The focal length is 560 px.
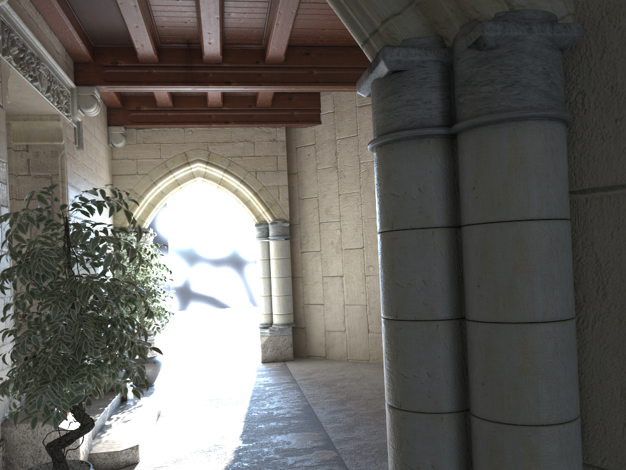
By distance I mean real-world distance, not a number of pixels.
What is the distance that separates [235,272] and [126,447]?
5.38 meters

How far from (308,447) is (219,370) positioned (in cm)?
311

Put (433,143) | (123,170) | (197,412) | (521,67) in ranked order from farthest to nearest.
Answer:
(123,170)
(197,412)
(433,143)
(521,67)

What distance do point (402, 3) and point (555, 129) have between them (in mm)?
499

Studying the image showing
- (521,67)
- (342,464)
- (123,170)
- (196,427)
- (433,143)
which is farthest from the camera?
(123,170)

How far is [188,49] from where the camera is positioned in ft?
17.6

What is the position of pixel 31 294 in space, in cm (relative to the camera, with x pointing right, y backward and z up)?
(-121, -240, -26)

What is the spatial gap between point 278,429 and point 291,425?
117 mm

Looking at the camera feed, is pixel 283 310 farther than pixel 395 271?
Yes

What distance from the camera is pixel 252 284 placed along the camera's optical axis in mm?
8812

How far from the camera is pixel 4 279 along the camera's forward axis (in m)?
2.31

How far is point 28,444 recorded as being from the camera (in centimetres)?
312

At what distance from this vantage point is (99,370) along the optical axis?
2506 millimetres

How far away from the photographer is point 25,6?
3.96 m

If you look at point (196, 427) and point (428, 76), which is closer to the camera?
point (428, 76)

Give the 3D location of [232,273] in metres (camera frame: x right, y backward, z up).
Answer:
(-1.26, -8.77, -0.61)

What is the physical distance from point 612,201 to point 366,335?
17.9 ft

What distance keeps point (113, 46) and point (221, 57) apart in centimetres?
101

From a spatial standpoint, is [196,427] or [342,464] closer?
[342,464]

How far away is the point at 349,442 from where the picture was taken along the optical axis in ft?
12.2

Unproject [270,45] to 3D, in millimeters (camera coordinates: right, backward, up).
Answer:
(-377, -5052, 1674)

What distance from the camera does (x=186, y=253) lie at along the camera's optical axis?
8.67 metres

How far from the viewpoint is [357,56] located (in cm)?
564
